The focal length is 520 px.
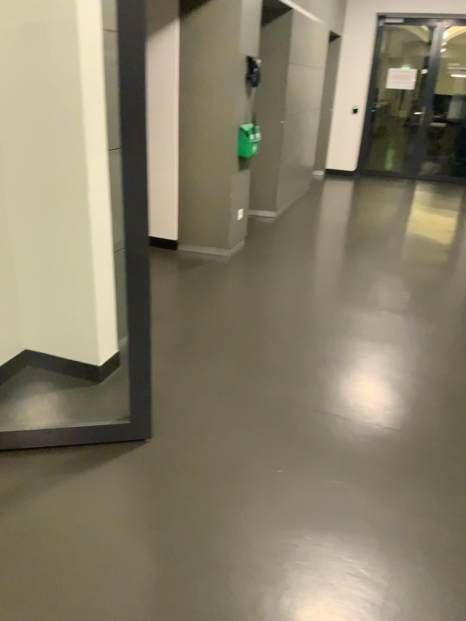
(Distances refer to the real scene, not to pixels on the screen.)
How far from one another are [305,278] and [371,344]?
1108mm

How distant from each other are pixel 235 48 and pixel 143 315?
2809 millimetres

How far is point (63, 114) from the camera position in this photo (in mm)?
2121

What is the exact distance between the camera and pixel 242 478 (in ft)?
6.67

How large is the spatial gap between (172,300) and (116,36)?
2.16 metres

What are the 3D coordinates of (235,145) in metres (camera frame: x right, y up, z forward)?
(0.03, 1.32, 4.29)

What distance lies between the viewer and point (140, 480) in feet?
6.52

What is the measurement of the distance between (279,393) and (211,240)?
2.21 m

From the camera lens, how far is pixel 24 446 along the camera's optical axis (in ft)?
6.87

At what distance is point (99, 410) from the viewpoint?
239cm

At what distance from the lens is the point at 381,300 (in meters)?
3.76

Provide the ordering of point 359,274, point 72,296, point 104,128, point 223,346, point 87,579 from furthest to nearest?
point 359,274 > point 223,346 > point 72,296 > point 104,128 > point 87,579

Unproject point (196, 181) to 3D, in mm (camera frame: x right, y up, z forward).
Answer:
(-299, 1028, 4348)

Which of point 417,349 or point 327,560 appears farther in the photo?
point 417,349

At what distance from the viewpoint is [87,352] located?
261 centimetres

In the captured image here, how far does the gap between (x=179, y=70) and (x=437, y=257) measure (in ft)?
9.06

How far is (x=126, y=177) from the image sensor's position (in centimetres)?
183

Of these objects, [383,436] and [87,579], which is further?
[383,436]

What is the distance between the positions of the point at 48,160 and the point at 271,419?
1.52 m

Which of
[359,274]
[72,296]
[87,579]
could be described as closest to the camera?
[87,579]

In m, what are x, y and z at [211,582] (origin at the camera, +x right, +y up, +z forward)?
(-0.06, -0.87, 1.60)

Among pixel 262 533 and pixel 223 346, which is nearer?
pixel 262 533

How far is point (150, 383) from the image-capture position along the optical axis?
8.48ft
